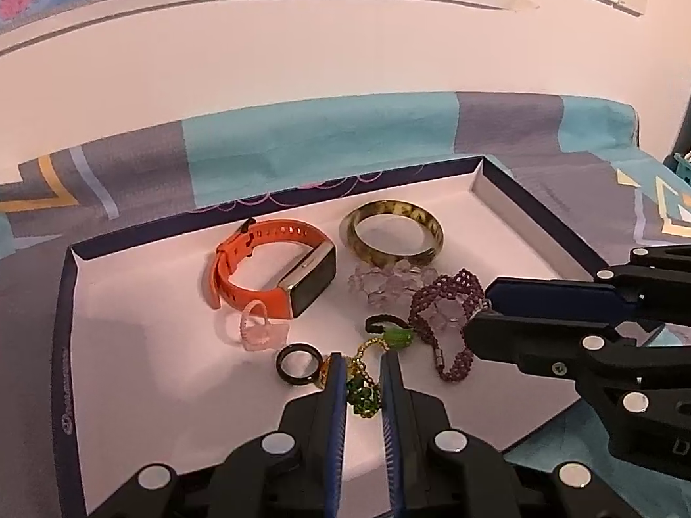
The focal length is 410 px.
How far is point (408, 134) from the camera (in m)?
0.362
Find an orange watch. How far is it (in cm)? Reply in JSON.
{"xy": [304, 283], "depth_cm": 20.1}
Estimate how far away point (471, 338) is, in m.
0.142
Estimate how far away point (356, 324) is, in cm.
21.0
